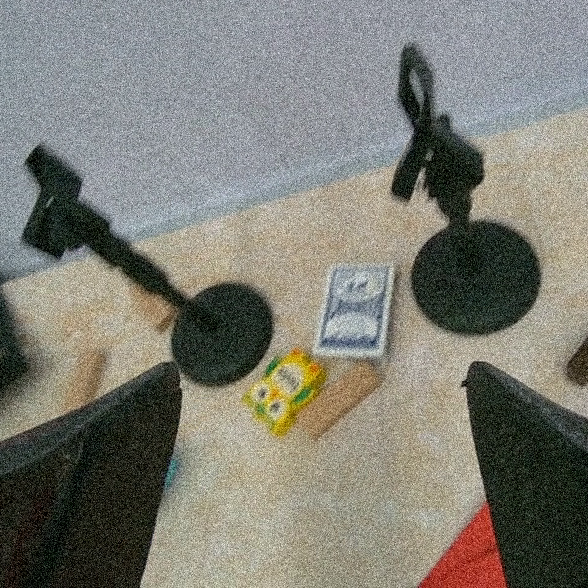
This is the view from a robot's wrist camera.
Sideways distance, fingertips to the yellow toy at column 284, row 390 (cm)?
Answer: left: 4.2 cm
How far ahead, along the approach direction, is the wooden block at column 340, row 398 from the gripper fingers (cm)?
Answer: about 14.2 cm
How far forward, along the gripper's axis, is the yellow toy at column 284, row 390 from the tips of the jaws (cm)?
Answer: about 15.4 cm
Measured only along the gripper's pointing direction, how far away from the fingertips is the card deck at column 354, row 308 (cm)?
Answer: about 21.7 cm
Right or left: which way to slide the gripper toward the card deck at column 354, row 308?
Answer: right
